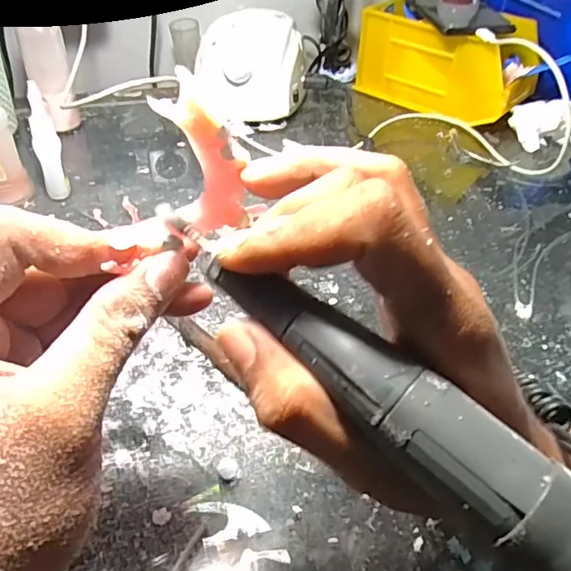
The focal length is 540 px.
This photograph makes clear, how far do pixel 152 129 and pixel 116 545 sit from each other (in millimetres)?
407

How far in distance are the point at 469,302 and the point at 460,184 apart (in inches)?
14.03

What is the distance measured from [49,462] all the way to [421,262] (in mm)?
114

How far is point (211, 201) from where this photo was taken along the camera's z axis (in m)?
0.194

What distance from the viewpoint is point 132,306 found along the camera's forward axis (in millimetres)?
175

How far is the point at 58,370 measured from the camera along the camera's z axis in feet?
0.520

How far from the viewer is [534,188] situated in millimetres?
482

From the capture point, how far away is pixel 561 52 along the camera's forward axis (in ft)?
1.936

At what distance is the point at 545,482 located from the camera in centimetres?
13.2

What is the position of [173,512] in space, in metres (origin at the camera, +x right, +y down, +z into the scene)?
(-0.051, 0.103, 0.247)

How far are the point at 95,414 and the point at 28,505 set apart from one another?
2.8 centimetres

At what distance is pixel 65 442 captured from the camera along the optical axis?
0.150 m

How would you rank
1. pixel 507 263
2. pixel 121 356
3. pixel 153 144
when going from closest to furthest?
pixel 121 356, pixel 507 263, pixel 153 144

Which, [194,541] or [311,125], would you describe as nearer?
[194,541]

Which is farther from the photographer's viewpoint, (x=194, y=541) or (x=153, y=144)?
(x=153, y=144)

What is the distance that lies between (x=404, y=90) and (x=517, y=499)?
53.9 cm

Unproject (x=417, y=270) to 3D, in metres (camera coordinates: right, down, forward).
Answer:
(0.035, -0.004, 0.143)

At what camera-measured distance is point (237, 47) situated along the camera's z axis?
0.533m

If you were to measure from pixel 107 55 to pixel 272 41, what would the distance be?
208 millimetres

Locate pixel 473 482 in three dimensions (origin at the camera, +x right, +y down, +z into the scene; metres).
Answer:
(0.047, 0.049, 0.135)

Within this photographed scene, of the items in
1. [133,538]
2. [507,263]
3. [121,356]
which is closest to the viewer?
[121,356]

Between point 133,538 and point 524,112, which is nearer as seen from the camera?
point 133,538

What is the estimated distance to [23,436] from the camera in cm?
14.6
